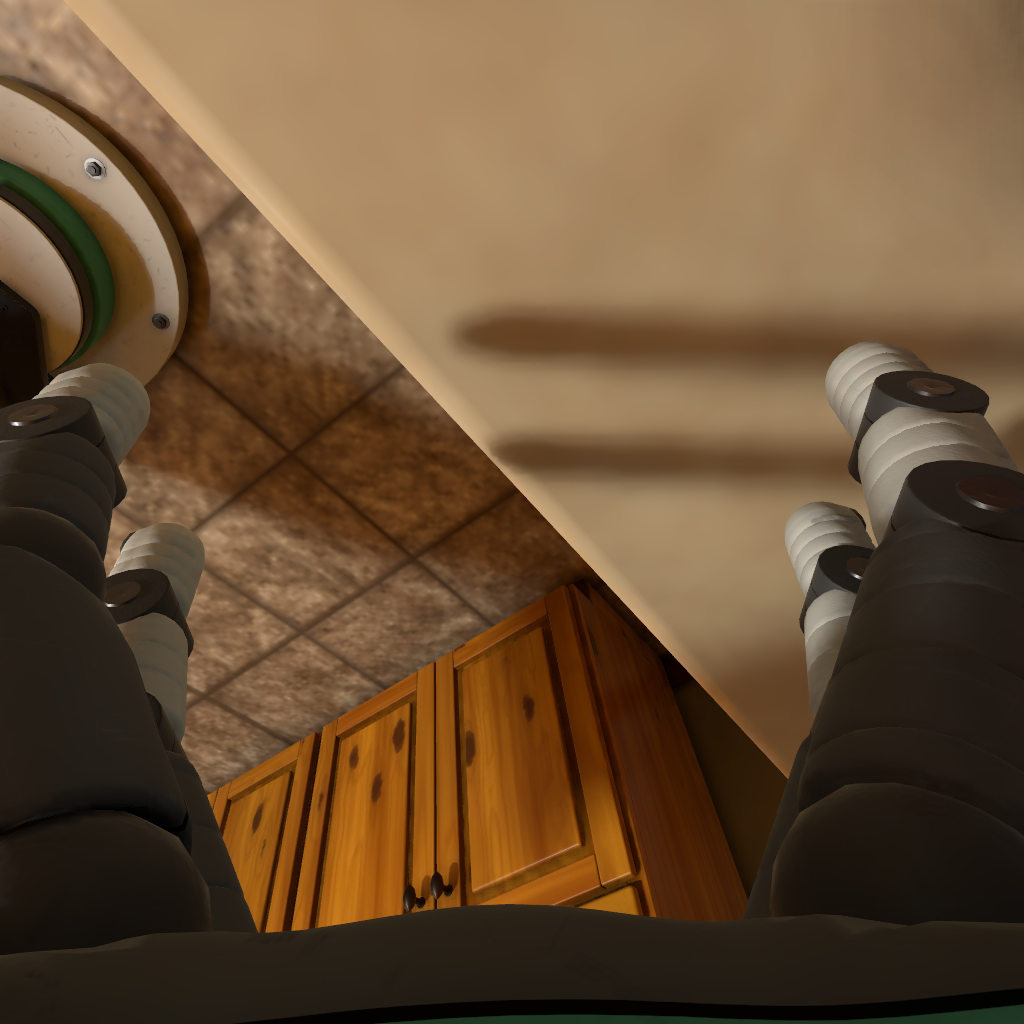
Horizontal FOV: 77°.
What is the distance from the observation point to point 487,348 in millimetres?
178

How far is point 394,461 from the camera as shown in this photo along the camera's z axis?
1.254 m

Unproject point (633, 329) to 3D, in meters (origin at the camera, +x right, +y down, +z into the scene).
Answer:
(0.034, -0.051, 0.178)

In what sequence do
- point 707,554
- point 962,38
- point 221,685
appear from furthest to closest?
point 221,685 > point 707,554 > point 962,38

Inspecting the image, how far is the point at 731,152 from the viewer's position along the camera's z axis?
154mm

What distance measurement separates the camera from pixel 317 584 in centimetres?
142.4

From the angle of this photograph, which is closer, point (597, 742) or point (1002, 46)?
point (1002, 46)

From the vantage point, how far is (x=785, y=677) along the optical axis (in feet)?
0.925

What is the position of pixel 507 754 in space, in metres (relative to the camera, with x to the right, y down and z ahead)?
(-0.008, 0.446, 1.180)

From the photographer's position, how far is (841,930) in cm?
3.7

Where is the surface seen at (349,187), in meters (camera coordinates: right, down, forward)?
(-0.038, -0.076, 0.151)

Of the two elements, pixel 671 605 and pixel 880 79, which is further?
pixel 671 605

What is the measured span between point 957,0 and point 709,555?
0.160 meters

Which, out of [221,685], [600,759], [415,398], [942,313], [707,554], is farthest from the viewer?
[221,685]

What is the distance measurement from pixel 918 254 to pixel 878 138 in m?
0.035

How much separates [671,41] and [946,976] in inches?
6.54

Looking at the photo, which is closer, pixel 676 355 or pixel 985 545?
pixel 985 545

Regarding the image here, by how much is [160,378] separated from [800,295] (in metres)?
1.170

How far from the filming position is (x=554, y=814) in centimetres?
104.2

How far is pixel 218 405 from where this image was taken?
114.8 centimetres

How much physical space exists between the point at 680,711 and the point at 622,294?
5.139ft

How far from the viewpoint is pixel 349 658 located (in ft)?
5.177

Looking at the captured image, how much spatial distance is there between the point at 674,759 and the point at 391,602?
27.58 inches
